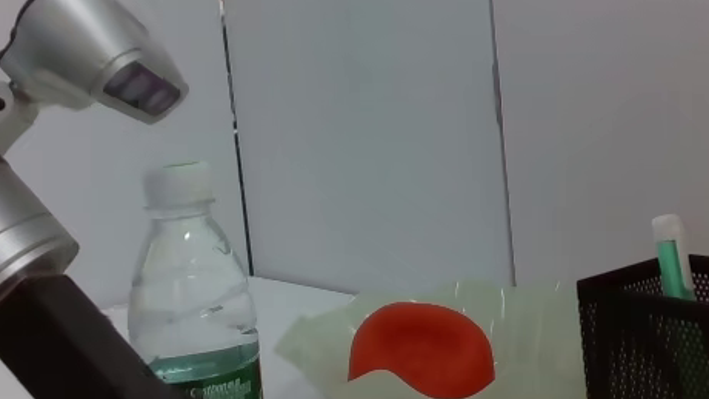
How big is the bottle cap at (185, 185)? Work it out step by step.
Actual size ≈ 3.1 cm
Edges: (144, 190), (211, 182)
Size in the image = √((211 - 144)² + (190 - 182)²) = 67 px
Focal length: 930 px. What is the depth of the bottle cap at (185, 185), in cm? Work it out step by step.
Distance from the camera = focal length × actual size / size in the image = 930 × 3.1 / 67 = 43.0 cm
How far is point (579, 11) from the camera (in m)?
0.66
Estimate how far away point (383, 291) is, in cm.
87.3
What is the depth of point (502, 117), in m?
0.73
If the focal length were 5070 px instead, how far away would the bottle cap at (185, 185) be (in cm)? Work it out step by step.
Distance from the camera = focal length × actual size / size in the image = 5070 × 3.1 / 67 = 234.6 cm
